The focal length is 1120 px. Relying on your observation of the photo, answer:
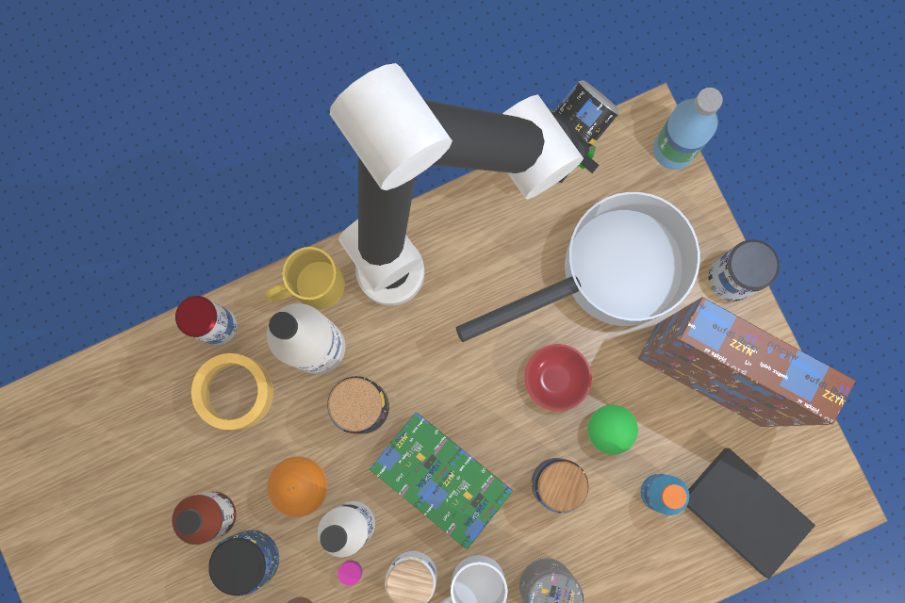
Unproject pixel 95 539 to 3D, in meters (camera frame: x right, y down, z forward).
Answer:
(-0.482, 0.322, 1.516)

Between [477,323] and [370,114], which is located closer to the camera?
[370,114]

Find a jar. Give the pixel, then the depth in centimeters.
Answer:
[357,405], 142.1 centimeters

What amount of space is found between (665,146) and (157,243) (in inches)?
44.39

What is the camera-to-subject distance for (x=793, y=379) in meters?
1.23

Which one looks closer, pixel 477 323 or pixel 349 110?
pixel 349 110

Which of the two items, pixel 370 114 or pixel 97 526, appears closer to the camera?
pixel 370 114

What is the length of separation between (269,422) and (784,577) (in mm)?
1118

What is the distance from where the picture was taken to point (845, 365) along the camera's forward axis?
7.114ft

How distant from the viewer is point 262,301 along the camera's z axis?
155.2cm

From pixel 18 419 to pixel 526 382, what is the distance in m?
0.70

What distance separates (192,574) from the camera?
1.51 m

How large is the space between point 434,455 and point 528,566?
7.76 inches

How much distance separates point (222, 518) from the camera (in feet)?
4.69

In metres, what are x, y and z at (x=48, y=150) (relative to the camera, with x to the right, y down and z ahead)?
(-0.807, -0.302, 2.240)

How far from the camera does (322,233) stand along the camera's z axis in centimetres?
221.3

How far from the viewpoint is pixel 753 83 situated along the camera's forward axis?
2.24 metres

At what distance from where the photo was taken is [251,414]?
4.873ft
